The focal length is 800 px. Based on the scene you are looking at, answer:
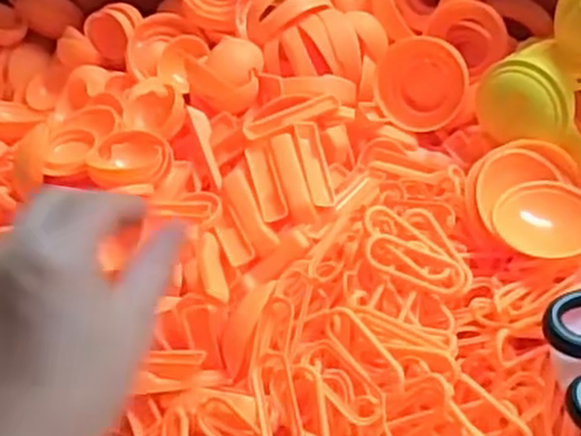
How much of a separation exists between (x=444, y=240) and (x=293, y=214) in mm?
86

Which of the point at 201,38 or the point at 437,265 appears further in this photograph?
the point at 201,38

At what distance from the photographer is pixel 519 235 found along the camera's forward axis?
40.1 cm

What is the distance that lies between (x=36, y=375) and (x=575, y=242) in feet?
0.851

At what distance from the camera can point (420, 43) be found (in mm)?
495

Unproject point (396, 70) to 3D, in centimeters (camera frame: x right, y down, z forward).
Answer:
(6.7, -9.3, 50.5)

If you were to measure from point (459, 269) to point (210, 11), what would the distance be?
28.5cm

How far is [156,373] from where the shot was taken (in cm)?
41.3

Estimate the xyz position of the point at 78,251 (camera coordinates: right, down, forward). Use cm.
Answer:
(-8.3, 1.3, 32.2)

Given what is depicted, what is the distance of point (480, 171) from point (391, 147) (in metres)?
0.084

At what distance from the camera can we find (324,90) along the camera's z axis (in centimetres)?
50.1

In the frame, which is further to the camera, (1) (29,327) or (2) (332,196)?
(2) (332,196)

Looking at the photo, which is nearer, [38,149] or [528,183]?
[528,183]

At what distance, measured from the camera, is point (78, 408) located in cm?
31.4

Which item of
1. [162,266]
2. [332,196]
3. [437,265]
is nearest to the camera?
[162,266]

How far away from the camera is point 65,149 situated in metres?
0.509

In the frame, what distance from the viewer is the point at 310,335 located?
16.28 inches

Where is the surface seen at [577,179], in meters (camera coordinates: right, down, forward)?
(0.155, -0.021, 0.423)

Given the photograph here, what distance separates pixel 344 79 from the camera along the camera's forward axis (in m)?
0.509

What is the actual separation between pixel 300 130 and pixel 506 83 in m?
0.125

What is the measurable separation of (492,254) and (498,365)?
7.0 cm

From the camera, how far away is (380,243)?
41.1 centimetres

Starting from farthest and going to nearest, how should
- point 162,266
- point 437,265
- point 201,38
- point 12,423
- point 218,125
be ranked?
point 201,38 > point 218,125 > point 437,265 > point 162,266 > point 12,423
